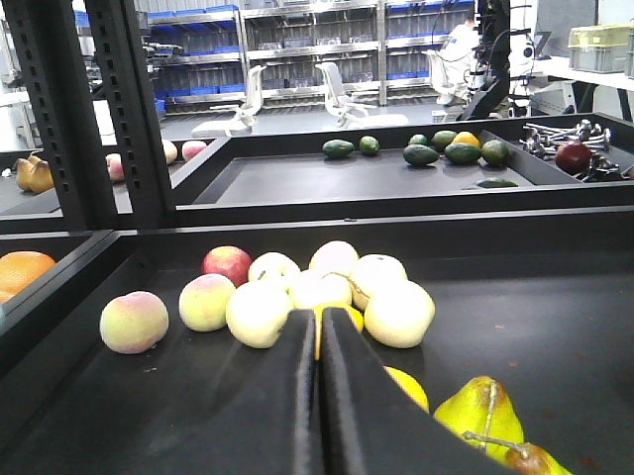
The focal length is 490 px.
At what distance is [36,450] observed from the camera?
482 mm

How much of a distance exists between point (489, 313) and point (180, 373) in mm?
396

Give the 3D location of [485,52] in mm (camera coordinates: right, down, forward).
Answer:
(820, -809, 2354)

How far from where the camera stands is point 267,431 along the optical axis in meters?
0.068

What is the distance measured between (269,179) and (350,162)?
0.840ft

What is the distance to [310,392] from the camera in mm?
85

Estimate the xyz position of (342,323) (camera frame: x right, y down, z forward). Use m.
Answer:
(0.006, 0.022, 0.108)

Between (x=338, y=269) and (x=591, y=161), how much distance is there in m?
0.776

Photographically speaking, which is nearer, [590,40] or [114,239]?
[114,239]

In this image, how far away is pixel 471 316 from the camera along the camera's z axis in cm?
64.2

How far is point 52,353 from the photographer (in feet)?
1.932

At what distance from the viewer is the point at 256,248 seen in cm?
81.8

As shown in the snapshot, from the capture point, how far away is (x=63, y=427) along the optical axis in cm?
51.0

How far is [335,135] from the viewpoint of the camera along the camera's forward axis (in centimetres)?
155.8

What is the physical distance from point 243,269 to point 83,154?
378 mm

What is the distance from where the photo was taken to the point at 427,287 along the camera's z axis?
723 mm

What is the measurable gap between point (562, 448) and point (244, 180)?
1025 millimetres

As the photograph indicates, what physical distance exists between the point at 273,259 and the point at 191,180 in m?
0.547

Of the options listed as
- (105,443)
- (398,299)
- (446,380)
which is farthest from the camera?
(398,299)

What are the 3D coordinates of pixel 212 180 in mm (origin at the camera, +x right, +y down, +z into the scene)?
(-275, -112, 1328)

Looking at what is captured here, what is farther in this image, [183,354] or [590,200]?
[590,200]

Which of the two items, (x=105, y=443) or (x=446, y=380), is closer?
(x=105, y=443)

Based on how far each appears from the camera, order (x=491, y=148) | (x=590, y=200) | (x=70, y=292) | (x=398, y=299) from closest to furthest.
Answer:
(x=398, y=299)
(x=70, y=292)
(x=590, y=200)
(x=491, y=148)
